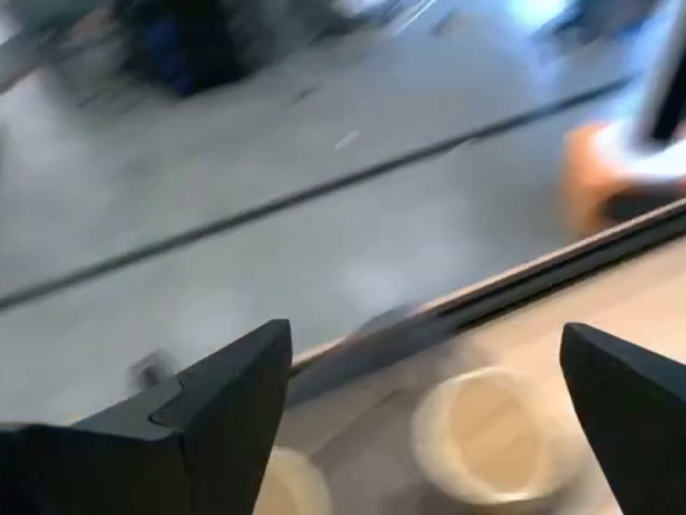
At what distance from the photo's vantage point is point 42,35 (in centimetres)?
285.3

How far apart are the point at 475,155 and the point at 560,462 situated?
193.1 cm

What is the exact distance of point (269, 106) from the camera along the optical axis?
252.0 cm

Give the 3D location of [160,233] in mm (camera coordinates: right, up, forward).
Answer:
(-740, 96, 1939)

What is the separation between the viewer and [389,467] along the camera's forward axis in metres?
0.30

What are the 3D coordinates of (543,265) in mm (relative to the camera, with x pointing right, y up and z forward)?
(165, -6, 369)

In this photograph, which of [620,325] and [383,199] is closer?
[620,325]

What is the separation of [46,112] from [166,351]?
213.0cm

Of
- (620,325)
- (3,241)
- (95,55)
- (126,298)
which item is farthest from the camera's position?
(95,55)

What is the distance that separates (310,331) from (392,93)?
4.852 feet

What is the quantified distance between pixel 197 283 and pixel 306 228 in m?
0.45

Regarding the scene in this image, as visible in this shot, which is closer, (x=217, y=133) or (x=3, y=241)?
(x=3, y=241)

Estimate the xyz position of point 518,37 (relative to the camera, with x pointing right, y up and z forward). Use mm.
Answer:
(1028, 1287, 2649)

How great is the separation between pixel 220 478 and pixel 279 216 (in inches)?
72.80

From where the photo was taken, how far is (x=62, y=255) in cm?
194.2

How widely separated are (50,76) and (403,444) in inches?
139.44

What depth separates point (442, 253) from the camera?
1.63 metres

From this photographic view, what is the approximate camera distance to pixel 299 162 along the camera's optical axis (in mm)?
2133

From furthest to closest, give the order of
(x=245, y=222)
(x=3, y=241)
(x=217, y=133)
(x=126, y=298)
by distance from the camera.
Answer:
(x=217, y=133) → (x=3, y=241) → (x=245, y=222) → (x=126, y=298)

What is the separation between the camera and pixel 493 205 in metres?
1.75

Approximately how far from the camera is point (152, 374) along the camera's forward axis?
1.115 feet

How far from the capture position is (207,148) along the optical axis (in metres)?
2.33

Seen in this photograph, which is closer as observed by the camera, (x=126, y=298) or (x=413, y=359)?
(x=413, y=359)
